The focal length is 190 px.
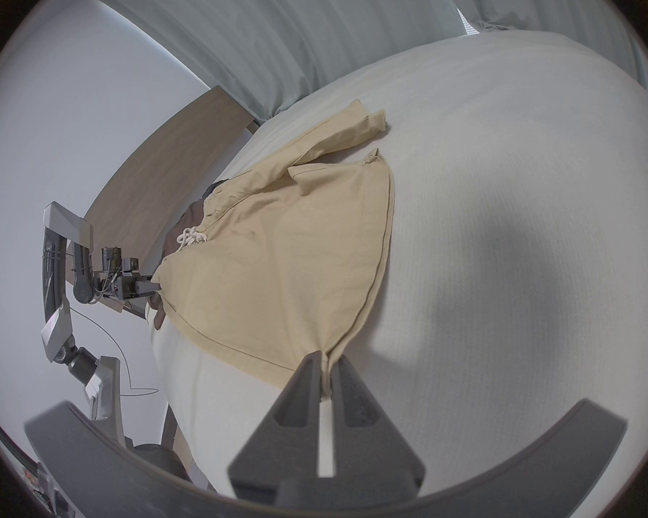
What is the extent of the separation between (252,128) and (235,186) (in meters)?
1.266

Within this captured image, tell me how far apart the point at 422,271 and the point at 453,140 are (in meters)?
0.145

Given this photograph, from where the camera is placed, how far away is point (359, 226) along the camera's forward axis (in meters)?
0.151

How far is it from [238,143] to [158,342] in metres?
1.259

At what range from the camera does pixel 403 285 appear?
0.386 ft

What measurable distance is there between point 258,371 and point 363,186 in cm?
18.7

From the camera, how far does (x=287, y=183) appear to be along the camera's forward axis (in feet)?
0.831

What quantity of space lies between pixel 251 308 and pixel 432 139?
25.5 cm

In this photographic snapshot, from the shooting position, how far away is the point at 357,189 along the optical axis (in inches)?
6.77

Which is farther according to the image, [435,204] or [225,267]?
[225,267]

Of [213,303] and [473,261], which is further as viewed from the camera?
[213,303]

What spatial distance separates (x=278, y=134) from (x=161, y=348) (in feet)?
2.449

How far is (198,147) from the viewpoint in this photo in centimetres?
89.6

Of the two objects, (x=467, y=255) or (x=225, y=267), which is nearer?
(x=467, y=255)

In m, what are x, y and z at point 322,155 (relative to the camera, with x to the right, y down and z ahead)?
(-0.002, -0.148, 0.248)

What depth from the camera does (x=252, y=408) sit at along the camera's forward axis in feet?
0.435

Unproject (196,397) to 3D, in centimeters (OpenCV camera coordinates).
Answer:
(-16.3, 17.9, 18.0)

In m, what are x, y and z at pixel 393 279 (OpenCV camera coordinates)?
(0.047, 0.014, 0.123)

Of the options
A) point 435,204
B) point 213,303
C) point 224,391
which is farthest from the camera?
point 213,303

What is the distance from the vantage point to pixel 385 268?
0.412ft

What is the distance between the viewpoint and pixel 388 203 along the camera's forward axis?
0.150 metres

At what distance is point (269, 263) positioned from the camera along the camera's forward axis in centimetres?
19.0

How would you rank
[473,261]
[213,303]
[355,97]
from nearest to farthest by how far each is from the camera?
[473,261] < [213,303] < [355,97]
